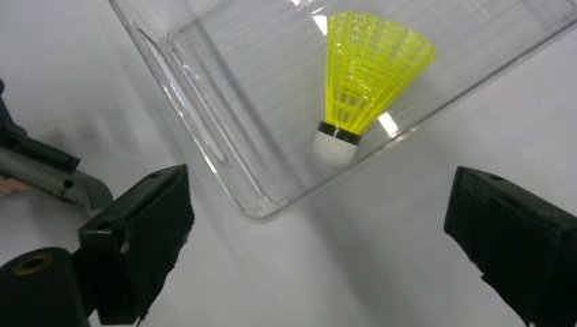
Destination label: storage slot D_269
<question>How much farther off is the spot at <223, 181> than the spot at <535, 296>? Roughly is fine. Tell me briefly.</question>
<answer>Just about 14 centimetres.</answer>
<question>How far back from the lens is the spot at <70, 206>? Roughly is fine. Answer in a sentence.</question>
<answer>That's 21 centimetres.</answer>
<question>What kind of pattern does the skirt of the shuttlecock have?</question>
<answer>An open, net-like grid</answer>
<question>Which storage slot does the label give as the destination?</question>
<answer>The label gives storage slot D_269.</answer>
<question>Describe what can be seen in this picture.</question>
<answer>A yellow shuttlecock with a white tip lies in a clear plastic tray on a pale surface, with dark gripper fingers at the edges of the view.</answer>
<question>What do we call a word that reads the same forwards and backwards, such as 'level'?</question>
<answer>It is called a palindrome.</answer>
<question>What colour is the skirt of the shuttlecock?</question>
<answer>Bright yellow</answer>
